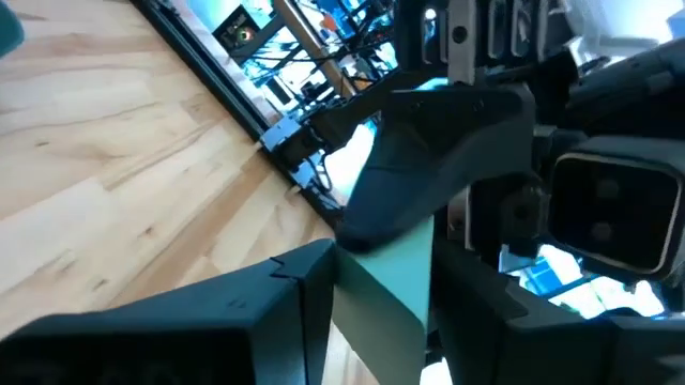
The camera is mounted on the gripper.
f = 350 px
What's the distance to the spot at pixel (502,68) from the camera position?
14.3 cm
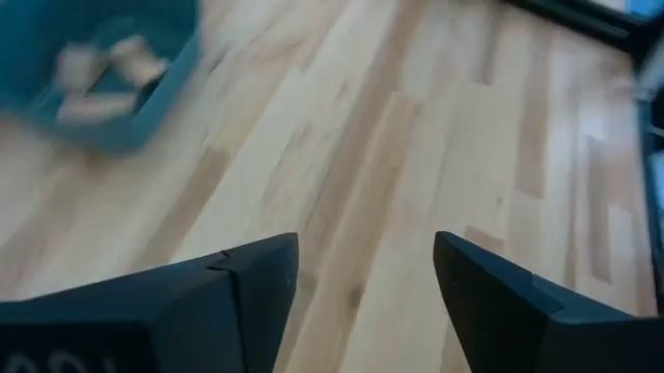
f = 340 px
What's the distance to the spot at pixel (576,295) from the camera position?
6.4 cm
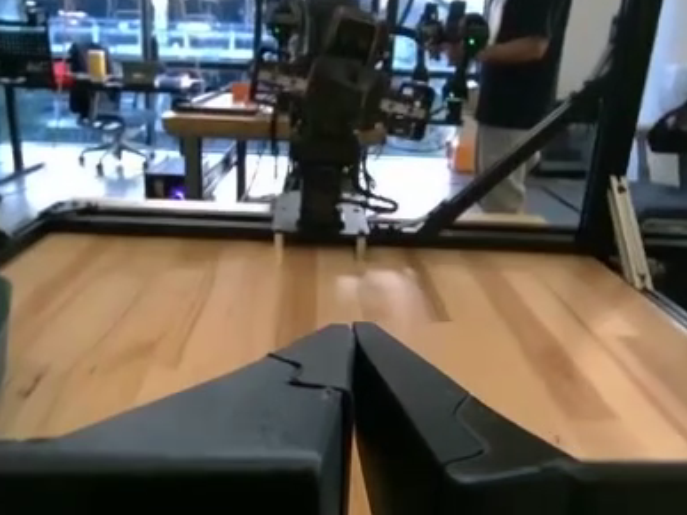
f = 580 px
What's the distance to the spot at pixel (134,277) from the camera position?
61.8 cm
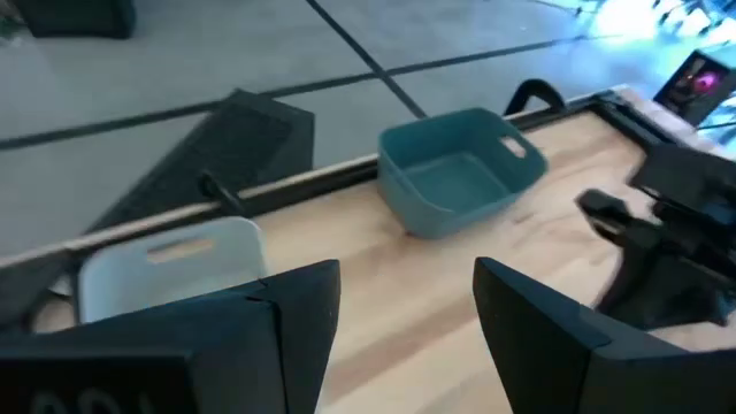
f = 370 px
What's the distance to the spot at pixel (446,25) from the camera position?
287.5 cm
